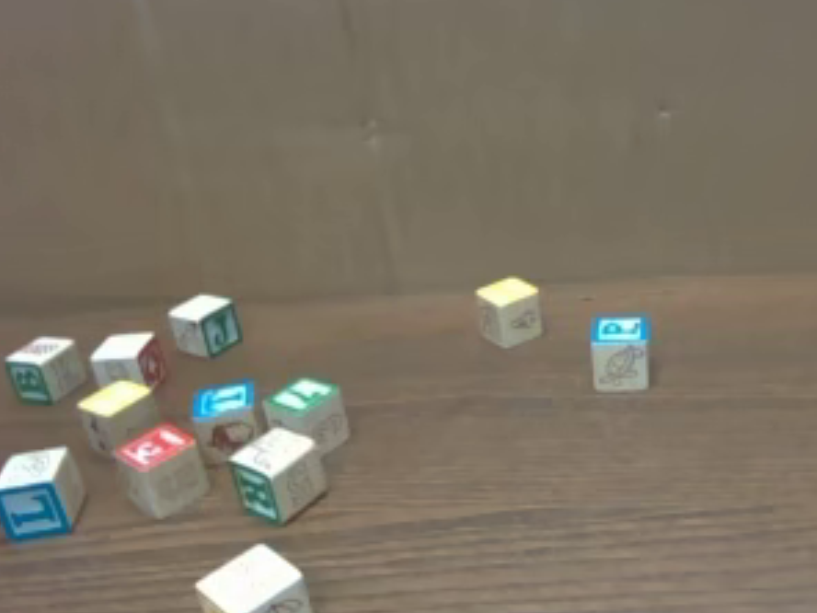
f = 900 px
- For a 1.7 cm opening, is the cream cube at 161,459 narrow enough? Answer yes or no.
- No
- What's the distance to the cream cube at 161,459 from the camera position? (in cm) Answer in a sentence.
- The cream cube at 161,459 has a depth from the camera of 42.5 cm.
